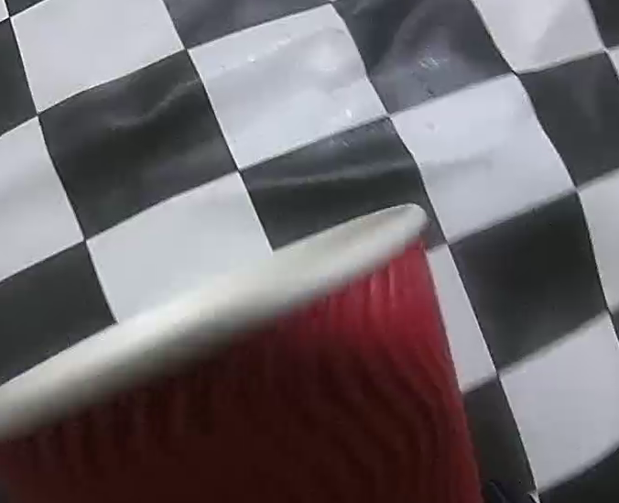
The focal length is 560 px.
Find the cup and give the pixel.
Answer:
[265,436]

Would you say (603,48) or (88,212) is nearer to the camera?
(88,212)

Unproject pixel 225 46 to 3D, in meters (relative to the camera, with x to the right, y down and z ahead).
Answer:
(-0.021, -0.054, 0.139)

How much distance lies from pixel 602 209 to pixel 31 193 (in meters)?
0.15

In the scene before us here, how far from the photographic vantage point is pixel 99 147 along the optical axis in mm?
132

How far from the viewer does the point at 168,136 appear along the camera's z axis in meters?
0.14

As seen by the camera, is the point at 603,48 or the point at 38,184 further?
the point at 603,48

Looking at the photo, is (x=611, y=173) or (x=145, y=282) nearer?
(x=145, y=282)

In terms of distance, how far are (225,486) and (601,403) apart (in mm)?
122

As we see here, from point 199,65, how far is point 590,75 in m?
0.12

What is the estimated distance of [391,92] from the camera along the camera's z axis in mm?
143

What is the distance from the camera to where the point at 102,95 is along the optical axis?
134mm

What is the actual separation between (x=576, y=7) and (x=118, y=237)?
15.5 centimetres

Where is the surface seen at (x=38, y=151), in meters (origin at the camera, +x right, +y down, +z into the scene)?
(-0.068, -0.027, 0.130)

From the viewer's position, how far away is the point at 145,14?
0.14m

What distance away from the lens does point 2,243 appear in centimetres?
12.6

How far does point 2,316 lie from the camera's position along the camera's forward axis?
12.4 cm

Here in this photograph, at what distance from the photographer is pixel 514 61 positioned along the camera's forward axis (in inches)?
5.89
